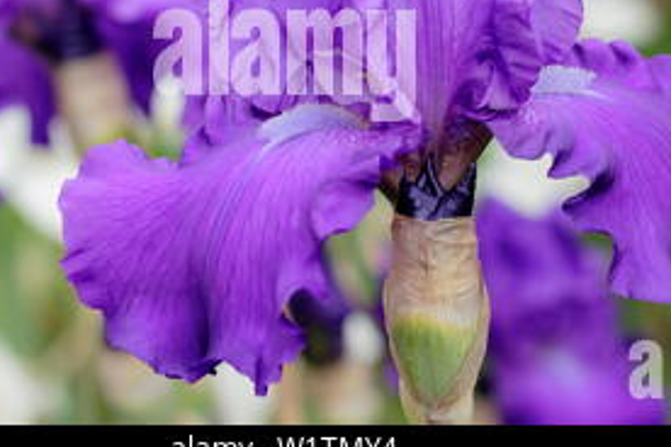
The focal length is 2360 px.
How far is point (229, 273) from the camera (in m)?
0.398
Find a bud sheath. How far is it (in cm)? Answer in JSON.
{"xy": [436, 317], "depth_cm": 41.9}
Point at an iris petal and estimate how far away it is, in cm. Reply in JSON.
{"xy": [217, 239], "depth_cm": 39.9}
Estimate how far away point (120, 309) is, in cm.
40.2
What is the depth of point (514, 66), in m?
0.413
